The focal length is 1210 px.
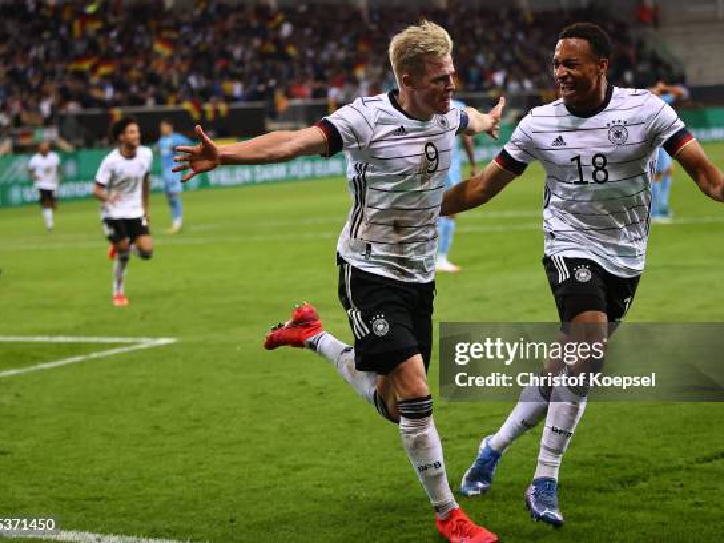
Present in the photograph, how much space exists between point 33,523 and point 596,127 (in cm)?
356

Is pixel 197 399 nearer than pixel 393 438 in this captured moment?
No

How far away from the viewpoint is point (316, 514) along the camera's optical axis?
249 inches

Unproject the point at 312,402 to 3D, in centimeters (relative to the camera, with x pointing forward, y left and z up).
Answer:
(930, 38, -100)

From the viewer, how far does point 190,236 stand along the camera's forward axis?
2426cm

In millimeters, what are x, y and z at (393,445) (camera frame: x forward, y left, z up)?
(7839, -202, -1123)

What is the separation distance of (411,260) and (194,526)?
174cm

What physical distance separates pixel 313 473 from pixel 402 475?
21.3 inches

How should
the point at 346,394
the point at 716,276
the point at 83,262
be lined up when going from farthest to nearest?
the point at 83,262, the point at 716,276, the point at 346,394

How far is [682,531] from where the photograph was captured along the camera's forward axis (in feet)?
18.9

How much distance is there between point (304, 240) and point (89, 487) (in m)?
15.2

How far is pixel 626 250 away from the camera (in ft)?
20.9

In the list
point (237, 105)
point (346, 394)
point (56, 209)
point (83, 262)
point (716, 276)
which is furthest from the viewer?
point (237, 105)

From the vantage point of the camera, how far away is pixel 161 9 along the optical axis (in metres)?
50.2

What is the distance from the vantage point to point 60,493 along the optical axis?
22.7ft

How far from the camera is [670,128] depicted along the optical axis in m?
6.23

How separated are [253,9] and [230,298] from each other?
4023 centimetres

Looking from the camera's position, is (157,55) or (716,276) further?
(157,55)

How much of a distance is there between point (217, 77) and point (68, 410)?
39330mm

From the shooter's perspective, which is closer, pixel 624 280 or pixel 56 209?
pixel 624 280

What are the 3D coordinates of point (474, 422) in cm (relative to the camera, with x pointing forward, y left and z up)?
(843, -78, -105)

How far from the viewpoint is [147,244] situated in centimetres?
1607

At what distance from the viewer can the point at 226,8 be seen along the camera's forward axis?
2069 inches
